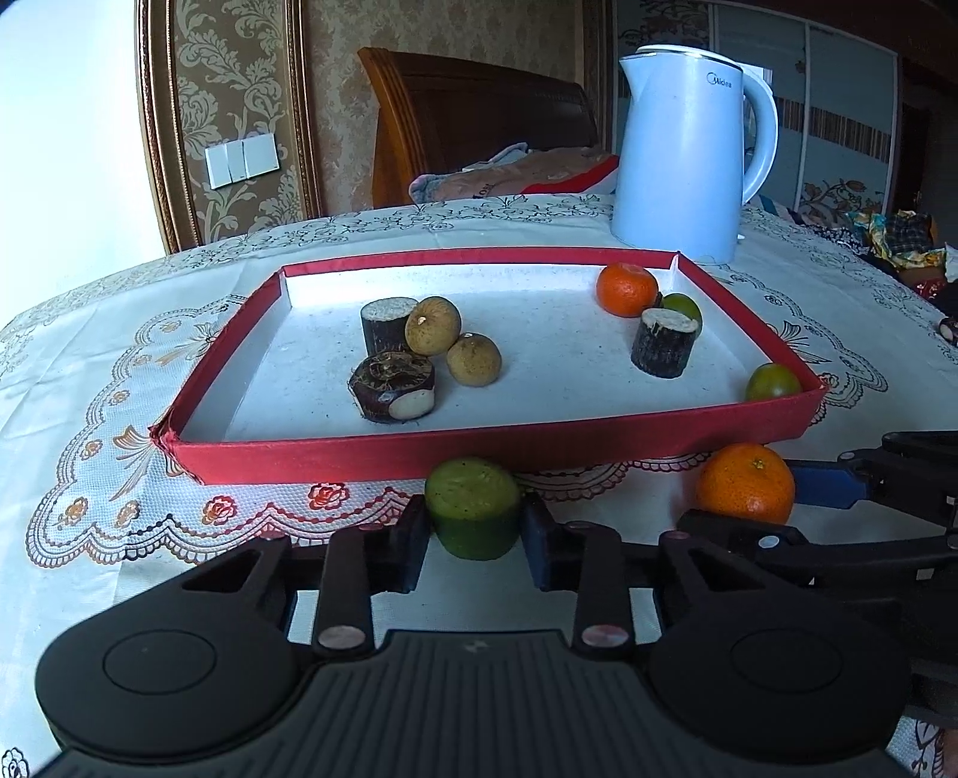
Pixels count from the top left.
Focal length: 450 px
Prompt: Please work out how wide the brown fruit at [434, 325] is. Measure in centimeters. No need to be exact. Leave out the unit.
Response: 3

Prompt: what is distance between the brown fruit at [434, 325] and the red-rimmed shallow tray at [267, 409]
Measure in centimeters. No need to be exact. Leave out the unit.
Response: 10

Prompt: Work out how far the red-rimmed shallow tray is from the camera's viewpoint. Measure in centimeters. No need to be exact. Leave out the unit.
Response: 23

Prompt: Which is farther out, the brown fruit at [434, 325] or the pale blue kettle?
Response: pale blue kettle

